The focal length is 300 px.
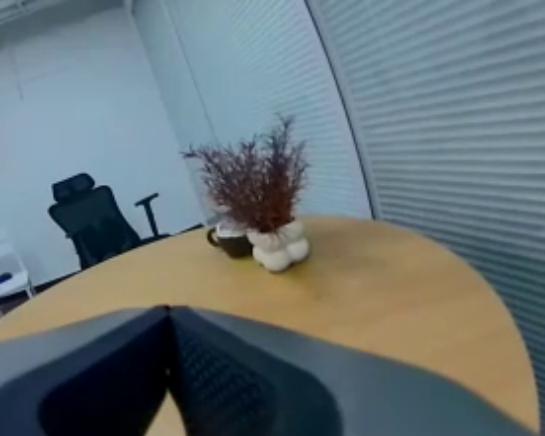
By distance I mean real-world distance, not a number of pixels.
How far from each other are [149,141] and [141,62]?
796mm

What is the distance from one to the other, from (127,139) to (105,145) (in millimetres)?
219

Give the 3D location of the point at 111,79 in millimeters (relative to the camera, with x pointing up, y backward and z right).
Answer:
(1291, -2290, -1466)

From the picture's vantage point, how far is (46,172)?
2209mm

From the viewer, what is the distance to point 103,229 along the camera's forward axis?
75.33 inches

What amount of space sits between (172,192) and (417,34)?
2.558 meters

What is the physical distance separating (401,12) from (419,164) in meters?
0.274

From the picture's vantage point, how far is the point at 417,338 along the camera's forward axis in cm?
34.7

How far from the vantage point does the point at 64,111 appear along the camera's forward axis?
2171 mm

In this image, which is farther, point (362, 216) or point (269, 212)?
point (362, 216)

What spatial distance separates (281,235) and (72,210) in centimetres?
190.6

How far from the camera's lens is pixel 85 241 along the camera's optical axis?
1774 millimetres

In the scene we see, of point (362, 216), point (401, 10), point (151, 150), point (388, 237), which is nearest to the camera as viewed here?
point (401, 10)

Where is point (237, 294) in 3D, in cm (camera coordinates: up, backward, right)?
(-13.7, -53.4, -5.7)

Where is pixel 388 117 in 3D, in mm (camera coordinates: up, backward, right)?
(191, -591, 240)

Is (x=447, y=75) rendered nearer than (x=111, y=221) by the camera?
Yes

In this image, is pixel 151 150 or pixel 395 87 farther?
pixel 151 150

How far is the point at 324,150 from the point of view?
82.5 cm

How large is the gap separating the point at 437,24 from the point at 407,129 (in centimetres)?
19.8

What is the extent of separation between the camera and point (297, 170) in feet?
1.668

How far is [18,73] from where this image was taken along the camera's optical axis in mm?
1910

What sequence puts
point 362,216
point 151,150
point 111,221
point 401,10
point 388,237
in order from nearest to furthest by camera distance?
point 401,10
point 388,237
point 362,216
point 111,221
point 151,150

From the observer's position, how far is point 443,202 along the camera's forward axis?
55.4cm
